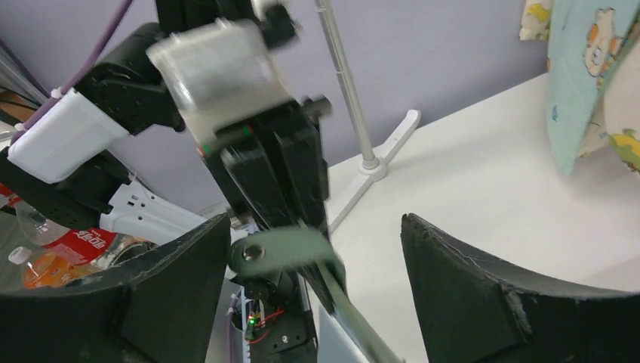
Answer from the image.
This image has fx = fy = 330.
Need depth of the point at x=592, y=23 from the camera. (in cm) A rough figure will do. 40 centimeters
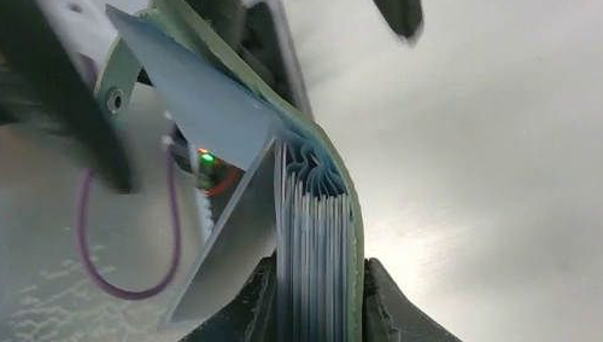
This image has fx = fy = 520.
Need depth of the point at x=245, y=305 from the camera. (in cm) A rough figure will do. 10 centimeters
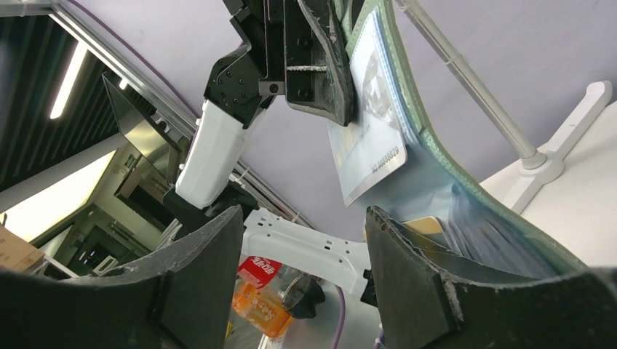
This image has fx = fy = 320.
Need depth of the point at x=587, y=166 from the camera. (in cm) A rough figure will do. 47 centimeters
